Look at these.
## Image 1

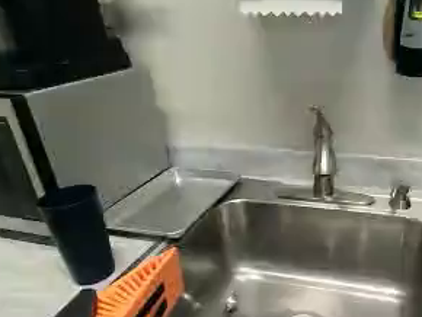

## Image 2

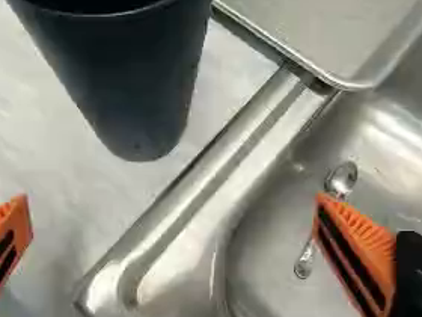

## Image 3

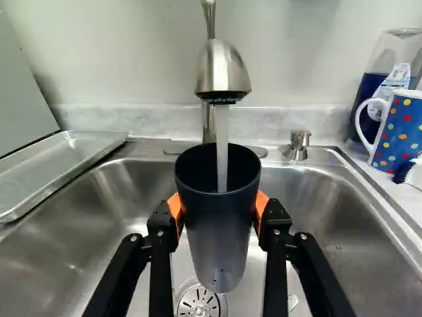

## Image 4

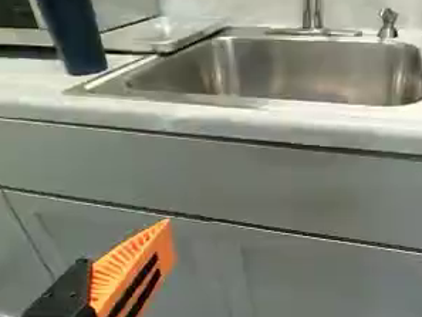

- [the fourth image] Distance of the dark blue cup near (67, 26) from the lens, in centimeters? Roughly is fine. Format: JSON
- {"result_cm": 68}
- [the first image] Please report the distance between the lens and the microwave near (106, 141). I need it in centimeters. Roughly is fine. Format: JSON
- {"result_cm": 92}
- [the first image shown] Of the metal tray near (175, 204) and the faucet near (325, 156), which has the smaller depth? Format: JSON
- {"result": "faucet"}
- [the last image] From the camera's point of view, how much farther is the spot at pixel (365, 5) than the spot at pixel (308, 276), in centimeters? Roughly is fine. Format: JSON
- {"result_cm": 25}
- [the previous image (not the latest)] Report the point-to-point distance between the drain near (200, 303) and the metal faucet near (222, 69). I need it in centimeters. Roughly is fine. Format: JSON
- {"result_cm": 41}
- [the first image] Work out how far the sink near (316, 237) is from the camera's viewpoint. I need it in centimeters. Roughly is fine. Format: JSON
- {"result_cm": 86}
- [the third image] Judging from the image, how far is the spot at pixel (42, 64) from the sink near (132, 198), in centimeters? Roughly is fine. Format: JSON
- {"result_cm": 48}
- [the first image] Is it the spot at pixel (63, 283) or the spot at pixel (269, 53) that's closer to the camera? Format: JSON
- {"result": "spot at pixel (63, 283)"}
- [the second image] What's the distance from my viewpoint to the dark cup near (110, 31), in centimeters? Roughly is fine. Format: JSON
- {"result_cm": 11}
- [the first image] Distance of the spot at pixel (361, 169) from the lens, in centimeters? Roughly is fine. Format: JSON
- {"result_cm": 88}
